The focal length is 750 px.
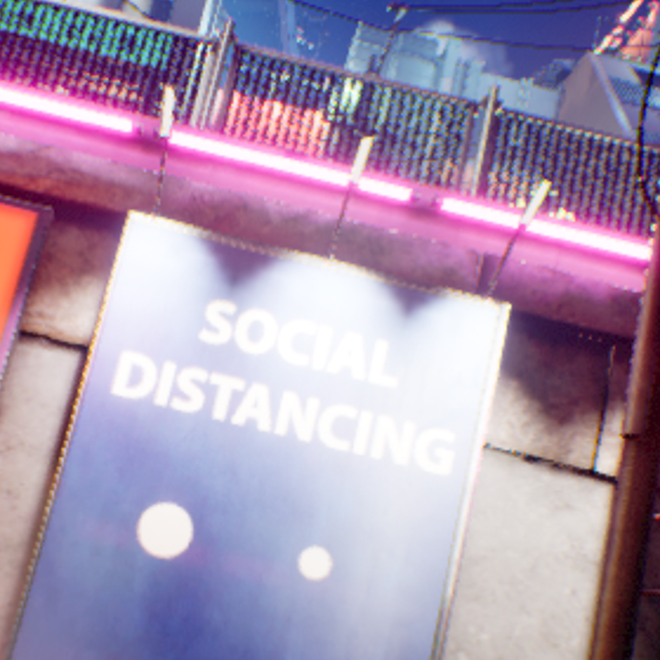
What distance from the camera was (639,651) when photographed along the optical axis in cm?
572

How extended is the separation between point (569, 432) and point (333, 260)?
7.33ft

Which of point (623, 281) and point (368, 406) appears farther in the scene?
point (623, 281)

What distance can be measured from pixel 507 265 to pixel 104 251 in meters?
3.11

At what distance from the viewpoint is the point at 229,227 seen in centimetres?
595

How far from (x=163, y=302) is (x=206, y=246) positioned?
0.51m

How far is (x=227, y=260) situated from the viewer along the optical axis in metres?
5.36

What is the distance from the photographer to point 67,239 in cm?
584

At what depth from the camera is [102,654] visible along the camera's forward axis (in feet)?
14.2

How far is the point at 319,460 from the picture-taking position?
16.5 feet

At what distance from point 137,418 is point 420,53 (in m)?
19.3

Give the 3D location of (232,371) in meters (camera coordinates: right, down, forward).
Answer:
(-0.68, 0.29, 5.10)

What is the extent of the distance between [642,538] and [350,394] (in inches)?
75.9

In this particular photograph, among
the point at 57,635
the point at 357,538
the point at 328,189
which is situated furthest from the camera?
the point at 328,189

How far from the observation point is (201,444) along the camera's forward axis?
16.1ft

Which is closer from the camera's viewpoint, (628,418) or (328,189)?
(628,418)

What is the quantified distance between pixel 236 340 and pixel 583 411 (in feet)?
9.23

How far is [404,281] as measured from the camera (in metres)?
5.58

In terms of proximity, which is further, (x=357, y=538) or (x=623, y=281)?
(x=623, y=281)

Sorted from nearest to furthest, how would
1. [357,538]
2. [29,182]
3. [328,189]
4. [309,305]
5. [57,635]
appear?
[57,635]
[357,538]
[309,305]
[29,182]
[328,189]

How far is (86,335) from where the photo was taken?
5.62 metres

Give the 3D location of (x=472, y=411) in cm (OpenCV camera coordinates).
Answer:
(93, 58, 534)

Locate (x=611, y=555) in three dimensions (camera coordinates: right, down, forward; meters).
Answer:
(1.56, 1.30, 4.43)
